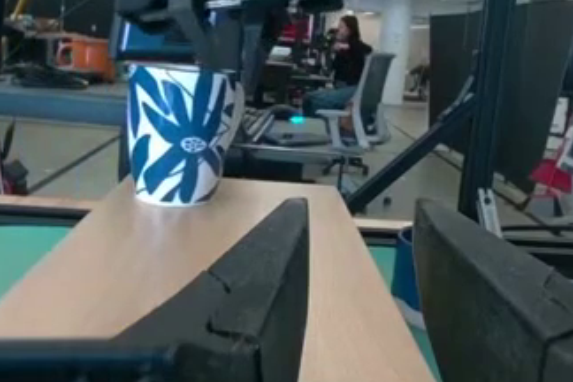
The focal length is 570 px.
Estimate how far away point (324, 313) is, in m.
0.28
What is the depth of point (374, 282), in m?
0.32
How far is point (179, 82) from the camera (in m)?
0.42
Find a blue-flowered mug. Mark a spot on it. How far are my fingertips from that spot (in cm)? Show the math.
Where the fingertips would meet: at (364, 222), depth ≈ 11.0 cm
Blue-flowered mug: at (175, 131), depth ≈ 42.5 cm
Forward = object depth - fingertip depth = 42.5 - 11.0 = 31.5 cm
Right of the fingertips ≈ -11.0 cm
Down from the fingertips ≈ -1.2 cm
Total distance = √(forward² + right² + down²) = √(31.5² + (-11.0)² + (-1.2)²) = 33.4 cm
